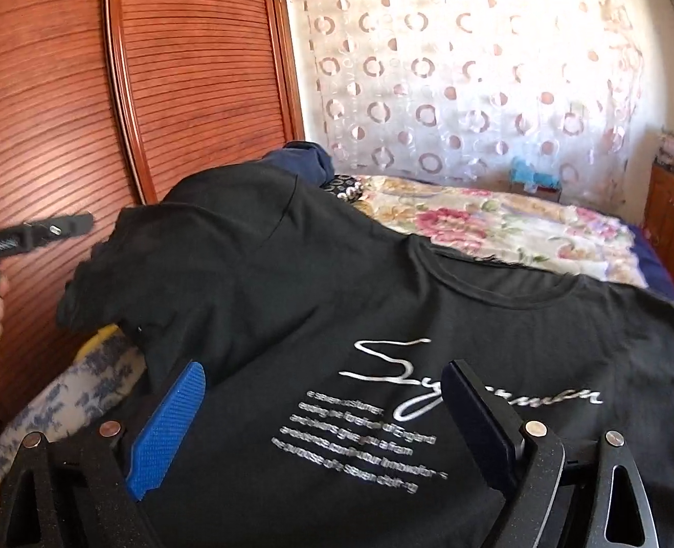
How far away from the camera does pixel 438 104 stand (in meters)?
1.684

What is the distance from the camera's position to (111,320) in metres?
0.226

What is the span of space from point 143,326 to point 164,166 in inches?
29.67

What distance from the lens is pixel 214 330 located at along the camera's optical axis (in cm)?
23.5

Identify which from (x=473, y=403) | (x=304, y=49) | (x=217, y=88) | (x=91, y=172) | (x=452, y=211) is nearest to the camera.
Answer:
(x=473, y=403)

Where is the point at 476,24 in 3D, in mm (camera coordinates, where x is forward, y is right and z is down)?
(1298, 828, -1431)

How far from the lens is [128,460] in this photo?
5.4cm

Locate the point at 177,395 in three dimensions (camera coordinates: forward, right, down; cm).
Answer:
(8.4, -4.8, 3.7)

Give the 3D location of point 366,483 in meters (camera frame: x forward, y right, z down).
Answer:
(0.129, 0.015, 0.099)

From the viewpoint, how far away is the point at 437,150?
183.3 cm

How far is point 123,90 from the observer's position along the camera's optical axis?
0.615 meters

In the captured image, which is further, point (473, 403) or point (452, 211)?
point (452, 211)

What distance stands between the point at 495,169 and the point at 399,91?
0.760 meters

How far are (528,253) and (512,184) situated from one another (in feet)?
3.457

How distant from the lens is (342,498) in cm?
12.2

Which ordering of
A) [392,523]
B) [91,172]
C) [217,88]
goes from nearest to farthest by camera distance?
[392,523], [91,172], [217,88]

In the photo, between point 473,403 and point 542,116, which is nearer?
point 473,403

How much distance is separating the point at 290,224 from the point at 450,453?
26.0 cm

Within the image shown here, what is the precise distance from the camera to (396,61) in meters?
1.645

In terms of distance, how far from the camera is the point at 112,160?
680 millimetres

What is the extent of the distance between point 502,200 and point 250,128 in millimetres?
1008

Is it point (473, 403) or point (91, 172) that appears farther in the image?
point (91, 172)

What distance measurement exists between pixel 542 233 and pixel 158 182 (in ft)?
3.947
